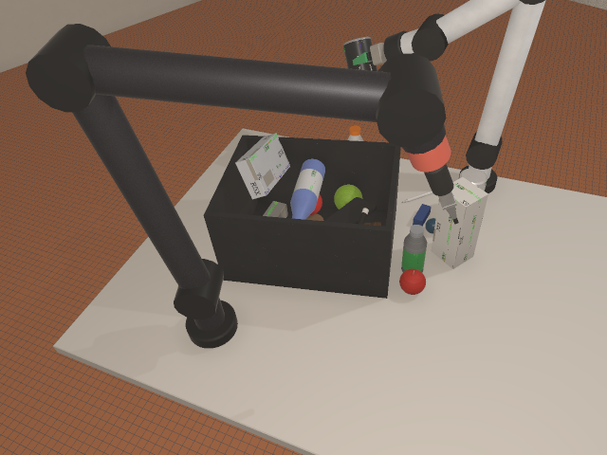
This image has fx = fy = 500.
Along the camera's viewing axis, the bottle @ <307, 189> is 4 feet out.
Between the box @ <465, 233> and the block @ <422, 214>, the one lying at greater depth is the block.
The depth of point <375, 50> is 4 feet.
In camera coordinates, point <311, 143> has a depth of 4 feet.
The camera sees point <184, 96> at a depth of 2 feet.
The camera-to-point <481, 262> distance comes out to 4 feet.
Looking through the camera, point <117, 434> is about 6 feet away.
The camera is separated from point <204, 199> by 5 feet.
